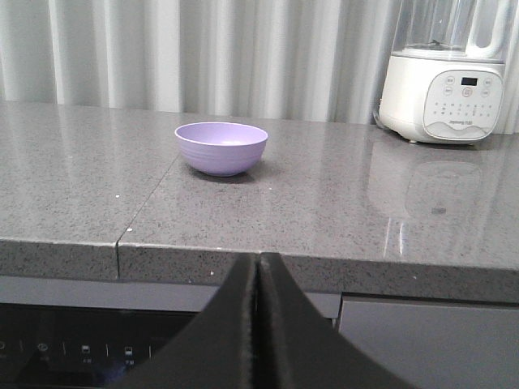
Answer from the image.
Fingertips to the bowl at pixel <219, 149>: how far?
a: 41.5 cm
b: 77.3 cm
a: 41.5 cm
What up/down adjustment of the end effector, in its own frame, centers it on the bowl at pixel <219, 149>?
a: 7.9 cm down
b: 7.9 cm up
a: 7.9 cm down
